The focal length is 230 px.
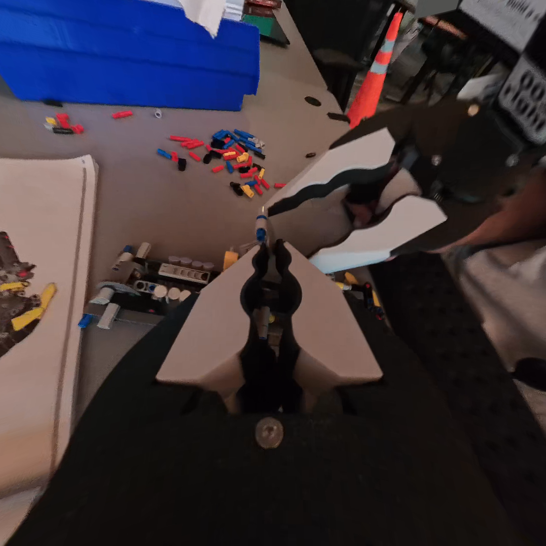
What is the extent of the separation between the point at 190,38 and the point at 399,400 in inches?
15.01

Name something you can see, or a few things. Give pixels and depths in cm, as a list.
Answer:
- blue bin [133, 59]: 25.7 cm

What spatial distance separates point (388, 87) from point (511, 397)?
3987mm

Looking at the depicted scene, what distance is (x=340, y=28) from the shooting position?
34.62 inches

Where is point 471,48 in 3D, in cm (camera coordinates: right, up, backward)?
(215.4, 243.5, -248.7)

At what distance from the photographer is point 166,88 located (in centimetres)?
29.6

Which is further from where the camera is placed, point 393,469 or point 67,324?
point 67,324

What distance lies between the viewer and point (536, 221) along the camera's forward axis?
228mm

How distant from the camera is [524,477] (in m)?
0.17

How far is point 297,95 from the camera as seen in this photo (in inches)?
17.78

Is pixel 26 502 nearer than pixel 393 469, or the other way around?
pixel 393 469

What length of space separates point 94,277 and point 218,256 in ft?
0.32

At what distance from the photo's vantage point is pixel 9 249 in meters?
0.17

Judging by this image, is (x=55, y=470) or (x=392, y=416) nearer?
(x=392, y=416)

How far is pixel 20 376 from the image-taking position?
13.5cm

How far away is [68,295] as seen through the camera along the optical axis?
16.4 cm

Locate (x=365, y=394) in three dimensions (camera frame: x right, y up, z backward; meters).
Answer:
(0.025, -0.032, -0.061)

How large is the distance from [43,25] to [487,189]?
0.39 metres
